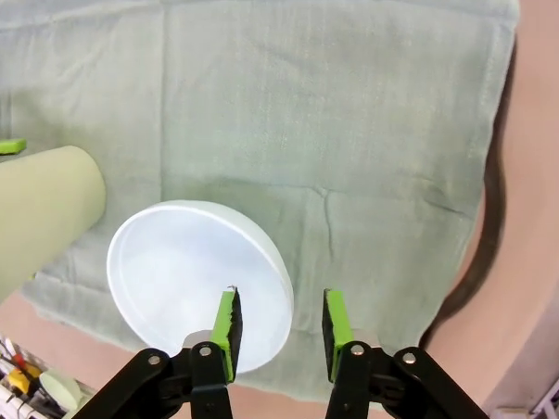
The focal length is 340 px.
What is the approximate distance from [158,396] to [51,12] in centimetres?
27.6

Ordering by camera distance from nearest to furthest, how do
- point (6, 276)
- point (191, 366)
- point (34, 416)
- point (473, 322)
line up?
point (191, 366) → point (6, 276) → point (473, 322) → point (34, 416)

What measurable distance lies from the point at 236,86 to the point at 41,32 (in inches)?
7.28

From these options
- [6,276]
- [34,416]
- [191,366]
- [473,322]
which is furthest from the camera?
[34,416]

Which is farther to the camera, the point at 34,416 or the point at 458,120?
the point at 34,416

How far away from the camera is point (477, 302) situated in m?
0.199

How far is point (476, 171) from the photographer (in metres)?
0.169

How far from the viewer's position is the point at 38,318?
36.3 cm

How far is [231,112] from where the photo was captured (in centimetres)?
19.4

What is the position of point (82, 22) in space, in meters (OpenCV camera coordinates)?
(-0.139, -0.136, 0.187)

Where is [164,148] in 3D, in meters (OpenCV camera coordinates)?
(-0.076, -0.041, 0.214)

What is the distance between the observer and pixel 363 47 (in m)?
0.163

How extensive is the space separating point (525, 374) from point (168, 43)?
1869 mm

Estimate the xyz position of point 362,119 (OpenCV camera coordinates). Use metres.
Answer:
(0.045, -0.049, 0.177)

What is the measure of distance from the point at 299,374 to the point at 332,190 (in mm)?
150

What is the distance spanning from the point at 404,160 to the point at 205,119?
120 mm

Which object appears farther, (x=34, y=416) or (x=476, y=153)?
(x=34, y=416)

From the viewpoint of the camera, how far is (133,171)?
0.226 metres

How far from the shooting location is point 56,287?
0.931 ft

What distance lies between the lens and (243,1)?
16.5 centimetres

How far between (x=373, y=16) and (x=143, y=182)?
0.184m

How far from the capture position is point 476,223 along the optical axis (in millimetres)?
180

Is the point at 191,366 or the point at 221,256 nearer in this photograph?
the point at 191,366
